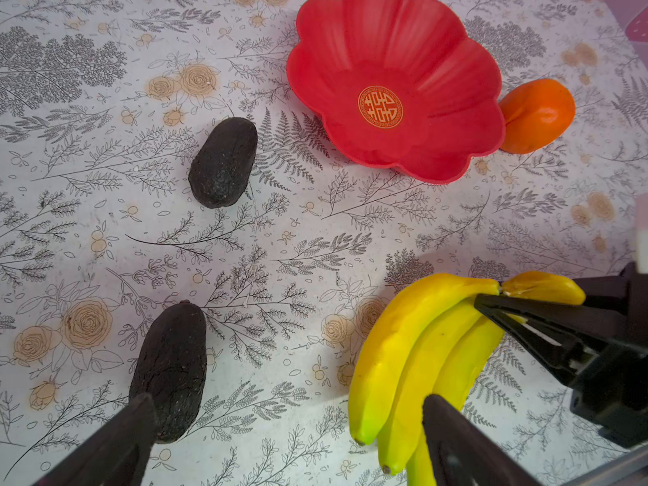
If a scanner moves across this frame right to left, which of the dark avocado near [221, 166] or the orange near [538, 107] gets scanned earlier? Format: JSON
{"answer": "the orange"}
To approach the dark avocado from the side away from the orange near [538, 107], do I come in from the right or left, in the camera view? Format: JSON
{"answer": "left"}
